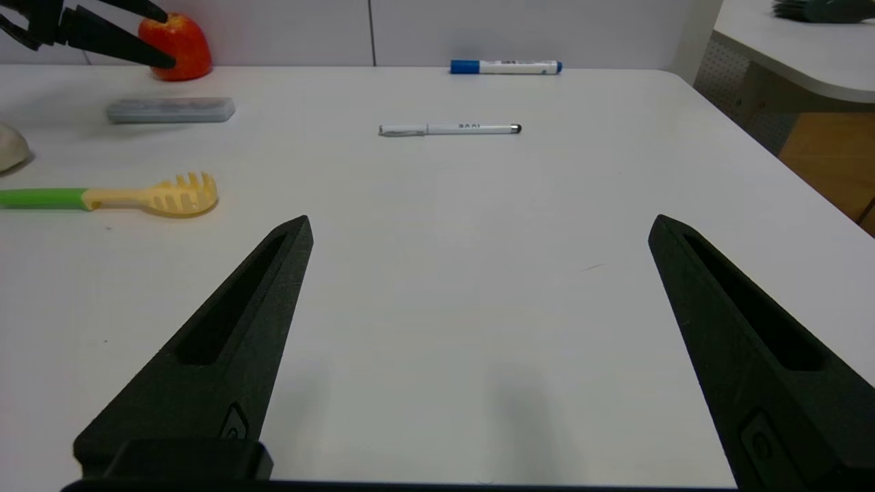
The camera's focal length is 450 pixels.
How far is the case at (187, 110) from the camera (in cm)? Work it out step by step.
True span ≈ 12.9 cm
Edges: (105, 111), (235, 110)
Span in pixels = √((235 − 105)² + (111 − 110)²) = 130 px
Depth = focal length × true span ÷ span in pixels = 450 × 12.9 ÷ 130 = 44.7 cm
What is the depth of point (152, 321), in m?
0.244
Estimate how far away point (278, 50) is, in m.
0.600
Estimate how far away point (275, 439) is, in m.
0.191
